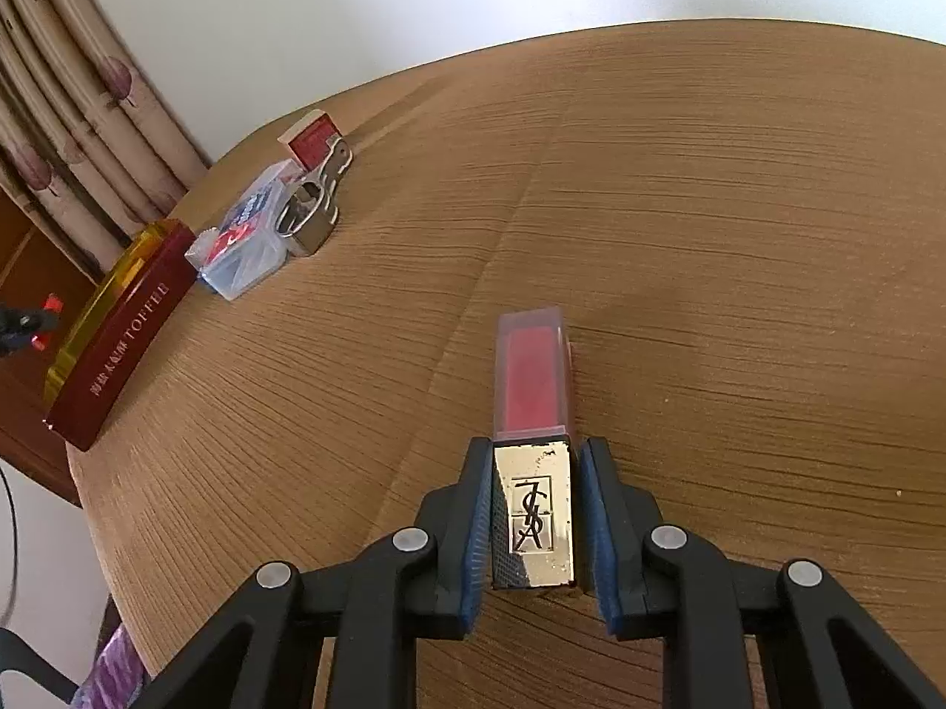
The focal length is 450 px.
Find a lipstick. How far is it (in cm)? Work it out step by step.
Position in the image: (534, 419)
Edges: (494, 448), (572, 447)
Size in pixels = √((572 - 494)² + (448 - 447)²) = 78 px
Real size ≈ 1.9 cm
Depth = focal length × real size / size in pixels = 450 × 1.9 / 78 = 11.0 cm
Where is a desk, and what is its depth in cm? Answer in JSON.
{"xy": [799, 278], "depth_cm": 13.6}
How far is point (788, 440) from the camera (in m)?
0.108
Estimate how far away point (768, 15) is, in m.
0.283
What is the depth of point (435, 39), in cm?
43.3
